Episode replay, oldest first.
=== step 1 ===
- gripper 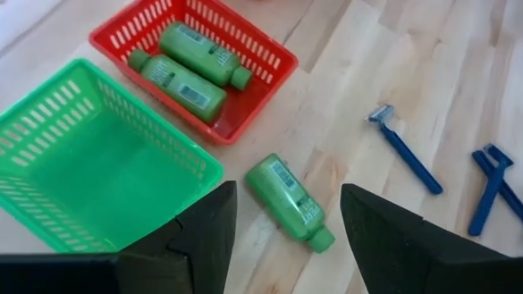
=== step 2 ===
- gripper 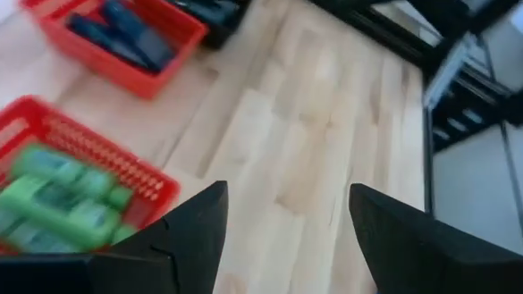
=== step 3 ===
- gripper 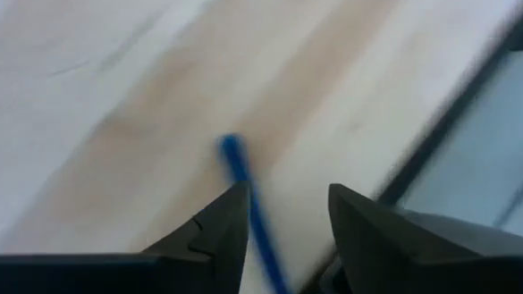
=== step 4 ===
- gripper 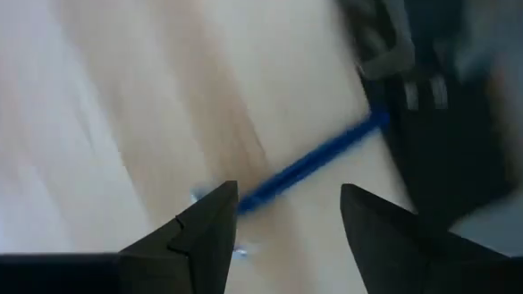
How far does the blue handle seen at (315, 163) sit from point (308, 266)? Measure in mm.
61mm
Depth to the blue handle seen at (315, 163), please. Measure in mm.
162mm
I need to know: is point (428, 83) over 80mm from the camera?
yes
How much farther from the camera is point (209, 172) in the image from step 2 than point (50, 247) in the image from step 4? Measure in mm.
164mm
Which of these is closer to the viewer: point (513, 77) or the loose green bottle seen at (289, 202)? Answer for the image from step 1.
the loose green bottle seen at (289, 202)
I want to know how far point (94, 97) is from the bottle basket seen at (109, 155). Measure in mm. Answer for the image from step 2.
97mm
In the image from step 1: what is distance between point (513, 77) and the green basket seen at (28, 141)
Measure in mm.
598mm
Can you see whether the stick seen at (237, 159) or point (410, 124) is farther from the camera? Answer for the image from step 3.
point (410, 124)
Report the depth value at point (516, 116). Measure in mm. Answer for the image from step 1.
389mm
